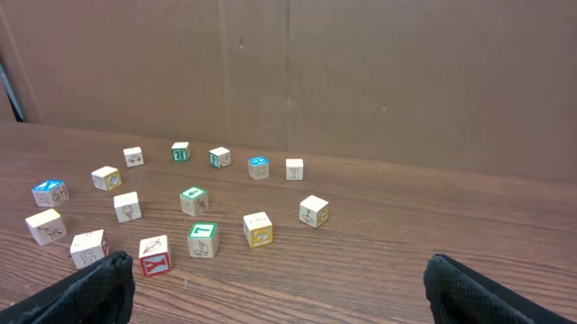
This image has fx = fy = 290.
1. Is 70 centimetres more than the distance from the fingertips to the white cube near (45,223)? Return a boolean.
True
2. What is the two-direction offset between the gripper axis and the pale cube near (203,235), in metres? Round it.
left by 0.10 and down by 0.15
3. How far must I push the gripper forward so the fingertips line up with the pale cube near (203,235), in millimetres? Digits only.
204
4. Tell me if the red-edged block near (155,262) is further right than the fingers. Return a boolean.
False
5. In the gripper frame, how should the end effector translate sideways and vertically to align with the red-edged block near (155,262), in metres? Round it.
left by 0.14 and down by 0.16
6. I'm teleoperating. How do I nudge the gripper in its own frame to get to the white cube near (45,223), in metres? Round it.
left by 0.31, down by 0.15 and forward by 0.23
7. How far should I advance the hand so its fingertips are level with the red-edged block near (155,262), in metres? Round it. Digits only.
0.17
